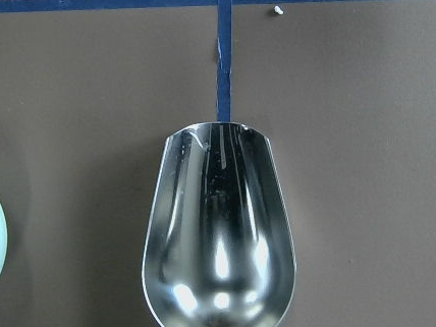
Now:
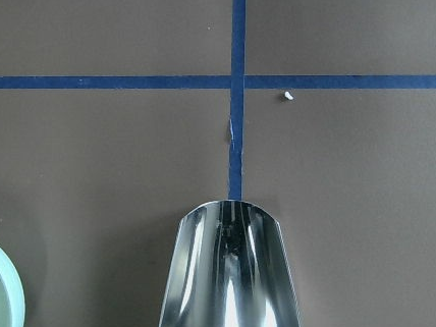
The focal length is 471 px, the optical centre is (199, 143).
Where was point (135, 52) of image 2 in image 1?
out of view
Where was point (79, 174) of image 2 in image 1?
[62, 100]
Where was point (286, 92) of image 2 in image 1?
[276, 6]
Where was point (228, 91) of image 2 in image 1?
[215, 8]
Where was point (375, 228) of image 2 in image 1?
[370, 147]
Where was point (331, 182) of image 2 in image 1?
[324, 100]
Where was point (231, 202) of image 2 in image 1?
[220, 124]
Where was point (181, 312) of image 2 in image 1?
[169, 235]
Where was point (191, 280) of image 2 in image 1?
[178, 204]
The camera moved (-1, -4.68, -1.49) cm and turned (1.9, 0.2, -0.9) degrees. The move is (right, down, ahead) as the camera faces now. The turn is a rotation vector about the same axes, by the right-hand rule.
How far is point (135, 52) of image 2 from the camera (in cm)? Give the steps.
Same point in image 1: out of view, so can't triangulate
Estimated depth: about 36.7 cm
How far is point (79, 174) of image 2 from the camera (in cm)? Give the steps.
Same point in image 1: (62, 100)
Lens distortion: small
Without the rotation = (62, 100) rotated by (-1.9, -0.2, 0.9) degrees = (61, 114)
Disparity in y = 114 - 174 = -60 px
Pixels from centre = 114 - 143 = -29 px
Depth = (focal length * move down - pixels from centre * move ahead) / disparity = (471 * (-4.68) - (-29) * (-1.49)) / (-60) = (-2204.28 - 43.21) / (-60) = -2247.49 / (-60) = 37.5 cm
